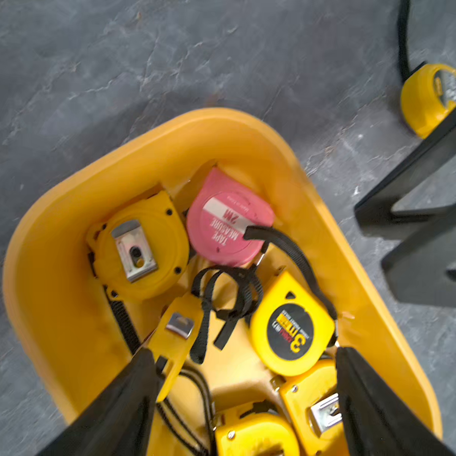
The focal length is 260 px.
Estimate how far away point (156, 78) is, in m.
0.206
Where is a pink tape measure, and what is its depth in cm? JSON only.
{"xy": [225, 209], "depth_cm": 18.2}
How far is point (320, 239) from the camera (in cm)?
16.4
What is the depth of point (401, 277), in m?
0.076
